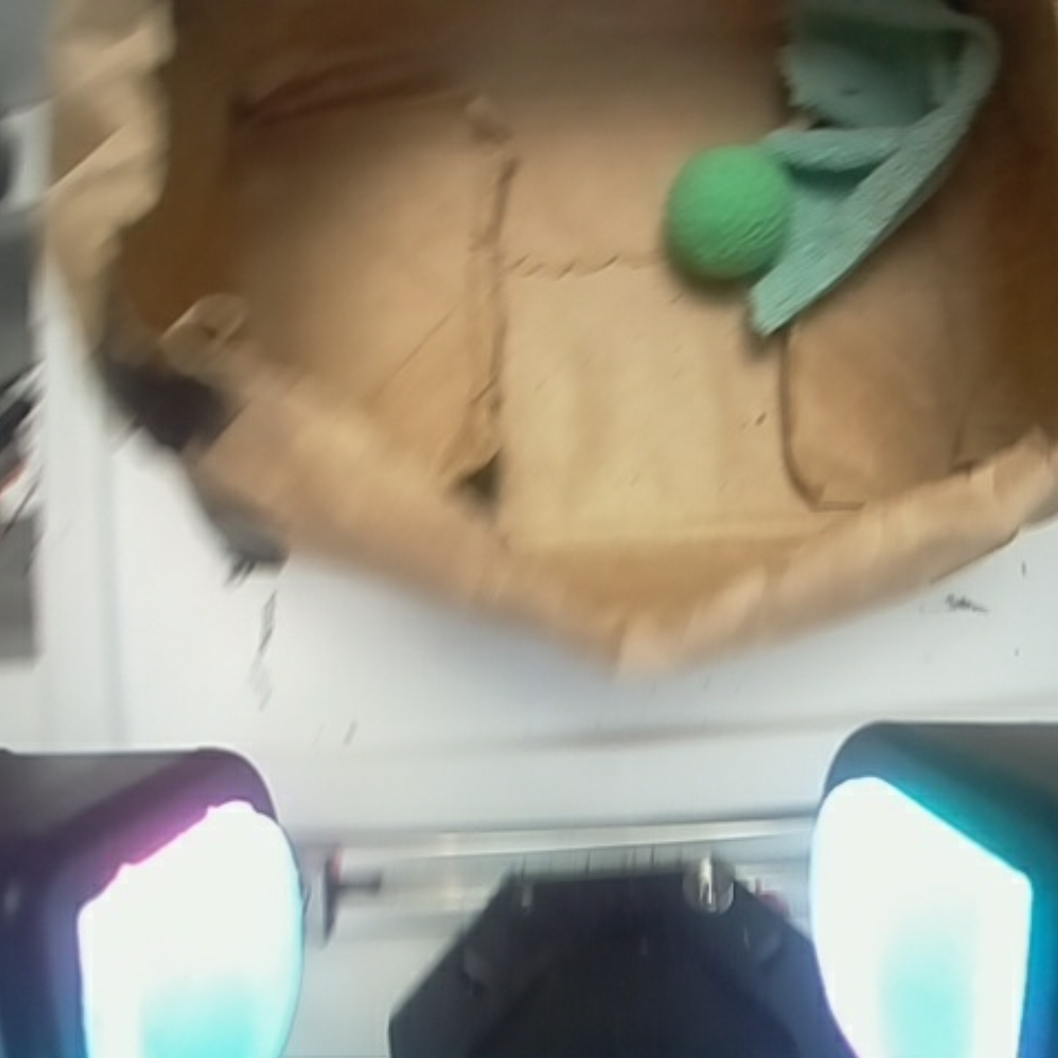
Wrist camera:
**Question:** Need depth of the green ball from the camera. Reply in plain English.
**Answer:** Maybe 225 millimetres.

**Question:** I'm wondering whether the green ball is less wide than 20 millimetres. Write 1 for yes and 0 for no.
**Answer:** 0

**Question:** Looking at this photo, what's the depth of the teal cloth? Reply in plain English.
**Answer:** I'd estimate 221 millimetres.

